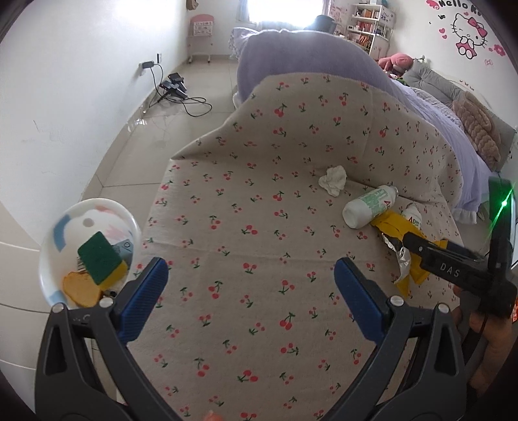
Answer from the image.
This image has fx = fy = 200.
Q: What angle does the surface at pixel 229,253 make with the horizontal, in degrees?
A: 0°.
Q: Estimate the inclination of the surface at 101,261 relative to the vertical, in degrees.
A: 87°.
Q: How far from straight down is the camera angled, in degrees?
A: 38°.
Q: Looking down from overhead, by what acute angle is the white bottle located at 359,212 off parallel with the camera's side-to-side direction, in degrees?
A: 26°.
